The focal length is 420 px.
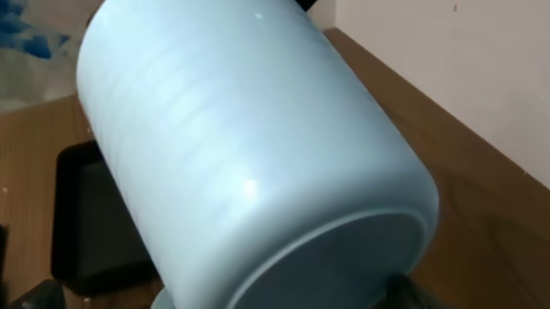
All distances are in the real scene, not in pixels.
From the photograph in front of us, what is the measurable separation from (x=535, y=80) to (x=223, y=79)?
61.1cm

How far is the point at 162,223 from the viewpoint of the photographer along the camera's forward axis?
7.8 cm

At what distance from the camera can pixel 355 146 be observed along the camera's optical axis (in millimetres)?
75

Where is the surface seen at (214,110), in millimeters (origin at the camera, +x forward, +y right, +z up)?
(79, -12, 8)

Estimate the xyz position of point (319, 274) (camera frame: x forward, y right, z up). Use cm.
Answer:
(8.0, 0.8, -2.3)

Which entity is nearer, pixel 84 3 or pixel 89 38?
pixel 89 38

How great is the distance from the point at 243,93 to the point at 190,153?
15mm

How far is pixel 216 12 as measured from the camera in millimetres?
94

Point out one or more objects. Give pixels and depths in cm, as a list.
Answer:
- cup (247,151): 7.3 cm

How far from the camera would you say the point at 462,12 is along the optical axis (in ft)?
2.174

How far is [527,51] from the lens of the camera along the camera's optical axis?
57.9cm

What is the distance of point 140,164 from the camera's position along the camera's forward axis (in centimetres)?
8.3

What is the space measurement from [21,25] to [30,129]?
20.6 cm

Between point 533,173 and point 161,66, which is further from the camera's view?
point 533,173

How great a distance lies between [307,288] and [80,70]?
0.080m

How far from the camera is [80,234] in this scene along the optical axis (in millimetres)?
562

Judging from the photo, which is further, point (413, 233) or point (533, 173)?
point (533, 173)

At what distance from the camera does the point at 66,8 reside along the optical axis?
79.2cm
